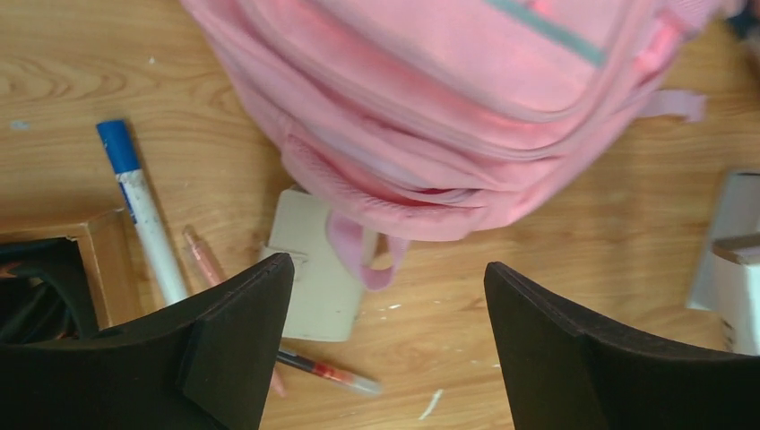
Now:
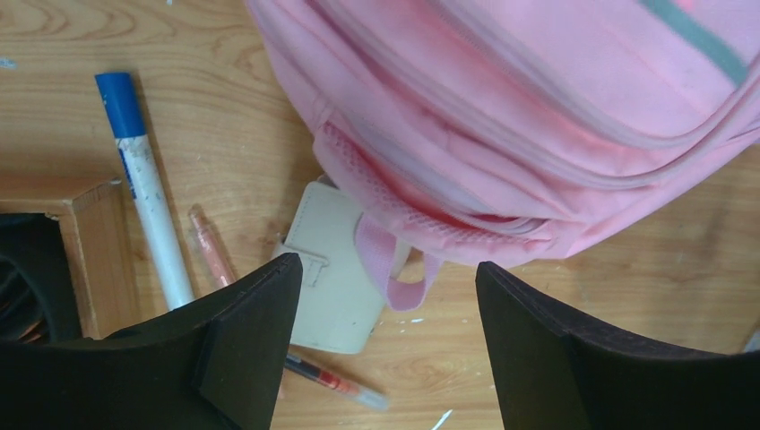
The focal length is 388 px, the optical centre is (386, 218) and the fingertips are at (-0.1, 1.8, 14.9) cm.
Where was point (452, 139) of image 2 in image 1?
[390, 134]
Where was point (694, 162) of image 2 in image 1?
[590, 133]
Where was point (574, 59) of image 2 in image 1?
[471, 61]
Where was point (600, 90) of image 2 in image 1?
[497, 82]
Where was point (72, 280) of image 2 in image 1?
[90, 292]
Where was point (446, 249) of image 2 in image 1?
[400, 223]
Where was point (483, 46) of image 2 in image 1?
[400, 60]
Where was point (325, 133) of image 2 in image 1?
[289, 143]
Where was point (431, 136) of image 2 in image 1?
[373, 133]
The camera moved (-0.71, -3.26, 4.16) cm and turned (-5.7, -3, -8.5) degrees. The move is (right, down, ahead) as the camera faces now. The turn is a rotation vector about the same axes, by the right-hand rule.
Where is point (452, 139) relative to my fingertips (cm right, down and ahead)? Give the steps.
In image 1: (390, 134)
Lens distortion: small
Without the rotation = (390, 134) rotated by (5.7, 3, 8.5) degrees = (426, 96)
Parallax in y = 96 - 139 = -43 px
Pixels from centre = 96 - 218 = -122 px
Depth = (focal length × move down - pixels from centre × move ahead) / parallax = (388 × (-3.26) - (-122) × 4.16) / (-43) = (-1264.88 - (-507.52)) / (-43) = -757.36 / (-43) = 17.6 cm
Right of the camera = (x - centre x) × depth / focal length = (452 - 386) × 17.6 / 388 = 3.0 cm
Down from the camera = (y - centre y) × depth / focal length = (139 - 218) × 17.6 / 388 = -3.6 cm
From the fingertips = (right, down, depth) - fingertips = (3.0, -3.6, 17.6) - (-0.1, 1.8, 14.9) = (3.1, -5.4, 2.7) cm
If I closed now, would that point be between the fingertips? no
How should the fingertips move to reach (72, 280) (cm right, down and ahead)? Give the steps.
In image 1: (90, 292)
Lens distortion: small
Without the rotation = (90, 292) rotated by (5.7, 3, 8.5) degrees = (119, 210)
Parallax in y = 210 - 280 = -70 px
Pixels from centre = 210 - 218 = -8 px
Depth = (focal length × move down - pixels from centre × move ahead) / parallax = (388 × (-3.26) - (-8) × 4.16) / (-70) = (-1264.88 - (-33.28)) / (-70) = -1231.6 / (-70) = 17.6 cm
Right of the camera ≈ -14.5 cm
Down from the camera ≈ 2.9 cm
From the fingertips = (right, down, depth) - fingertips = (-14.5, 2.9, 17.6) - (-0.1, 1.8, 14.9) = (-14.4, 1.1, 2.7) cm
If I closed now, would that point be between the fingertips? no
